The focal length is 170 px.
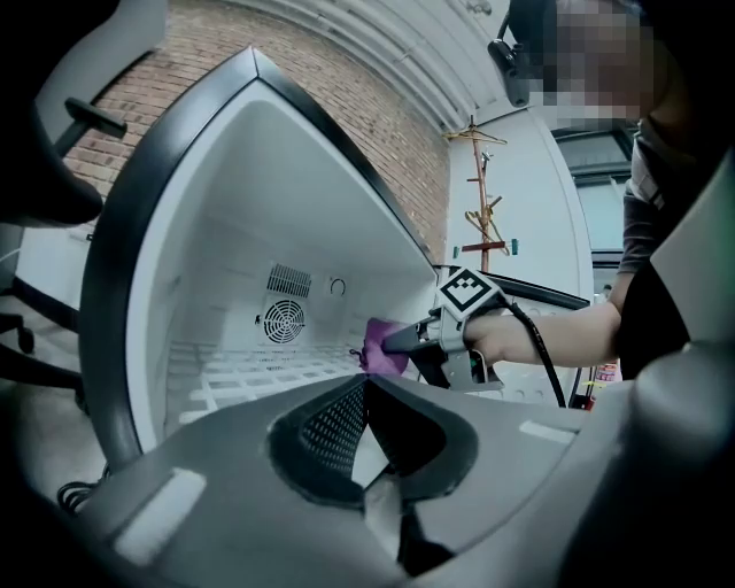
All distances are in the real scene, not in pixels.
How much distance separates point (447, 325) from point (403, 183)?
4.086ft

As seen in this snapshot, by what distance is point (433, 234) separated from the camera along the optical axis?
1.360m

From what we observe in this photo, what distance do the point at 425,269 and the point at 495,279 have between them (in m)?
0.155

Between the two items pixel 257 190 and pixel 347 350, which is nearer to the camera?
pixel 257 190

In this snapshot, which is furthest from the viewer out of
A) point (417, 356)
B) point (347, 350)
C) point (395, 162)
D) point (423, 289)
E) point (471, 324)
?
point (395, 162)

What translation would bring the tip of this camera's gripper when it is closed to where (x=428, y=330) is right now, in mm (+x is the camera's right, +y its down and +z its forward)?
(80, 2, 126)

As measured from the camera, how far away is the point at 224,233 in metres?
0.212

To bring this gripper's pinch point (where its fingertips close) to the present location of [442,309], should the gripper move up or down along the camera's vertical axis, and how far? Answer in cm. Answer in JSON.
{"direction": "up", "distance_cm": 3.0}

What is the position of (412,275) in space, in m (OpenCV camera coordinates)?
(0.092, -0.034, 0.343)

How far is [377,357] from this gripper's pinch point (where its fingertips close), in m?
0.181

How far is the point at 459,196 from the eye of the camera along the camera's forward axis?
4.768ft

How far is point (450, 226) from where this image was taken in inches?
58.46

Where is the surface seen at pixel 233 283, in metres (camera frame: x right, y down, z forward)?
(-0.208, -0.013, 0.232)

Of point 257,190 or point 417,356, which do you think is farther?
point 417,356

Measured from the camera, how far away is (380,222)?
178 mm

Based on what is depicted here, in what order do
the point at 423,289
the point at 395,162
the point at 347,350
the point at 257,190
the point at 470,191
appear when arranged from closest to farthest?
the point at 257,190 < the point at 423,289 < the point at 347,350 < the point at 395,162 < the point at 470,191

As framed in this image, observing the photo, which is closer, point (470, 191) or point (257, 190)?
point (257, 190)

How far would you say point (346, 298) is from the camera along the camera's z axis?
434 millimetres

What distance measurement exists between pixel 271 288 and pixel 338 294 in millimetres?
163

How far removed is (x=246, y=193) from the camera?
0.153 metres

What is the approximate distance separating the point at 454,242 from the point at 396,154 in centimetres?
88.1

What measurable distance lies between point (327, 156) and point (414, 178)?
1.407 metres

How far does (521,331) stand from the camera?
0.161 m

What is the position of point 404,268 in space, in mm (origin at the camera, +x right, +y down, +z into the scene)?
(70, -44, 317)

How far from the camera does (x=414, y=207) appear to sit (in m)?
1.197

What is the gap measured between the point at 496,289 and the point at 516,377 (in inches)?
9.34

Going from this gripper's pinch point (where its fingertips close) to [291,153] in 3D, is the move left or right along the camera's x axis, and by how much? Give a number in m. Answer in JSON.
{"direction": "left", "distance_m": 0.063}
